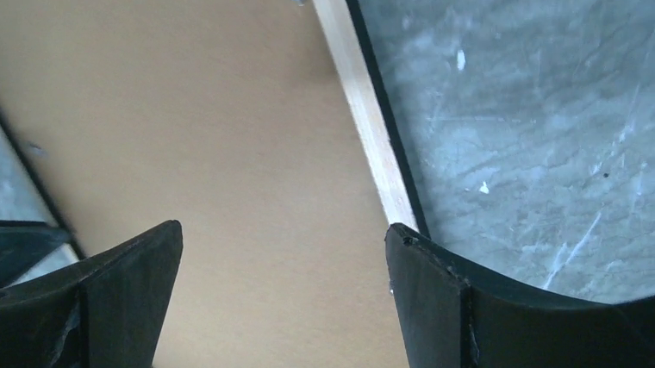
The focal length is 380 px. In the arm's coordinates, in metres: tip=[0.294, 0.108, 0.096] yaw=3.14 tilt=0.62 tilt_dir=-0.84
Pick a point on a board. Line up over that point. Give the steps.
Board: at (185, 106)
Going straight down, the gripper lands at: (352, 158)
Gap right in the picture ≈ -0.118 m
Gap up in the picture ≈ 0.021 m
Picture right, in the arm's axes = (cos(yaw), sin(yaw)) = (cos(3.14), sin(3.14)) = (-1.000, 0.002)
Picture up, in the arm's axes = (-sin(yaw), cos(yaw)) = (-0.002, -1.000)
Move = gap right × picture right + gap up × picture up = -0.118 × (-1.000, 0.002) + 0.021 × (-0.002, -1.000) = (0.118, -0.021) m
Target = tip + move = (0.294, 0.108) + (0.118, -0.021) = (0.412, 0.087) m
Length of the move = √(0.118² + (-0.021)²) = 0.120 m
Lined up to begin with (within 0.02 m)? 0.120 ≥ 0.02, so no
